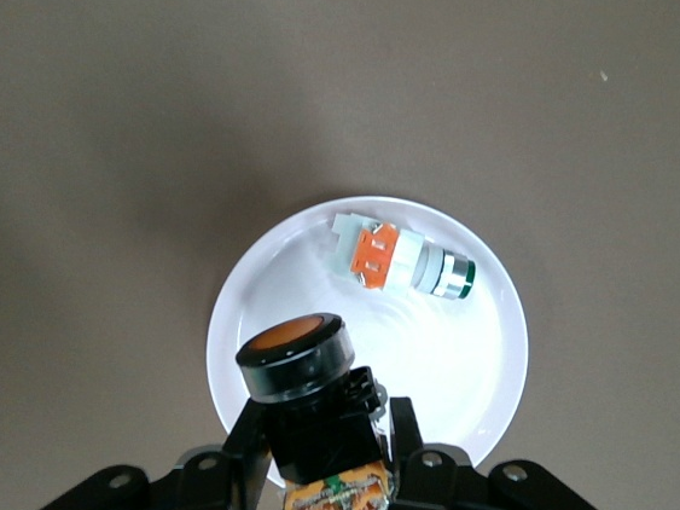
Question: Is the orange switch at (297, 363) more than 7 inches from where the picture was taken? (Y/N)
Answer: N

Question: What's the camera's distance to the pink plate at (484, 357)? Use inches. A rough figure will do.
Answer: 11 inches

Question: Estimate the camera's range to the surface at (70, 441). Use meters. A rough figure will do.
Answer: 0.29 meters

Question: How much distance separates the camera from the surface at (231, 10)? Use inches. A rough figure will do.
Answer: 10 inches

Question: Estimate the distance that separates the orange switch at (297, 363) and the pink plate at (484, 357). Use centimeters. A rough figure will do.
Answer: 18 centimeters

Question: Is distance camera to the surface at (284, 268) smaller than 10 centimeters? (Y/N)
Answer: N

